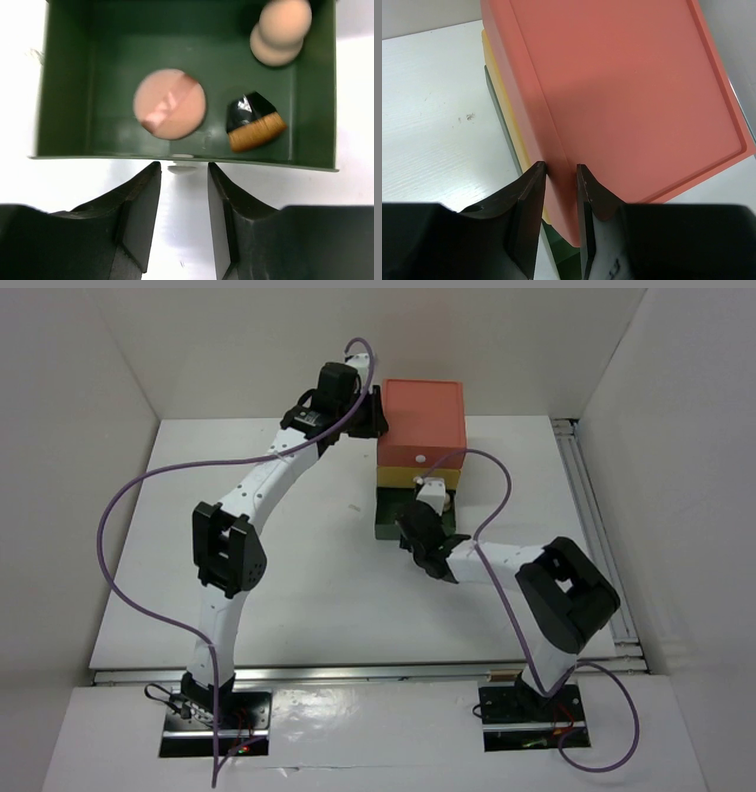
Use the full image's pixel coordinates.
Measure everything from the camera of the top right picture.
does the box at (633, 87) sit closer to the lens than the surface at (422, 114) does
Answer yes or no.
Yes

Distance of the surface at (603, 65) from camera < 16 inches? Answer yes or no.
Yes

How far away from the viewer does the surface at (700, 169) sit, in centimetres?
18.6 centimetres.

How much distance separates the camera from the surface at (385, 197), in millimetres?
That's 295 millimetres.

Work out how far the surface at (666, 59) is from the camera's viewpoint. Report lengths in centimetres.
That's 18.6 centimetres.

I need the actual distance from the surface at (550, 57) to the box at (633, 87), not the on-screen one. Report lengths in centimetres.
I'd say 6.6 centimetres.

